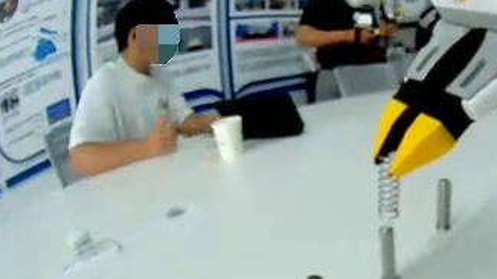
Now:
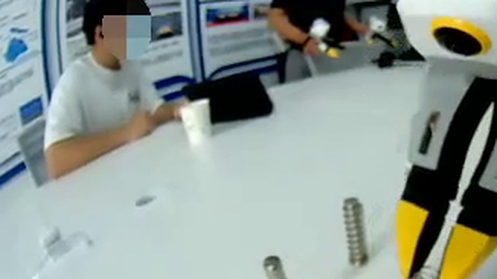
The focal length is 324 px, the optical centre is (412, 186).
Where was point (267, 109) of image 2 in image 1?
[298, 127]
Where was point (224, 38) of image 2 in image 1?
[253, 55]
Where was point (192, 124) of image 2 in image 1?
[225, 140]
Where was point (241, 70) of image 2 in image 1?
[270, 87]
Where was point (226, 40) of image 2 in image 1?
[255, 56]
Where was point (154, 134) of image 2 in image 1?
[186, 147]
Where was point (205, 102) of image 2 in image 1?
[237, 119]
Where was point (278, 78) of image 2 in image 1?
[307, 97]
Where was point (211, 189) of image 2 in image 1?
[244, 205]
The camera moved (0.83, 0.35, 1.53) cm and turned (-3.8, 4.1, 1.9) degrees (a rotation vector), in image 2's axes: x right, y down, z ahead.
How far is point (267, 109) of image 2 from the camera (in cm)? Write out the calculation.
In image 1: (298, 127)
Lens distortion: too large to triangulate
Depth by eye ≈ 72.7 cm
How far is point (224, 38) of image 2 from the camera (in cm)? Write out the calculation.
In image 1: (253, 55)
Lens distortion: too large to triangulate
Depth by eye ≈ 188.8 cm
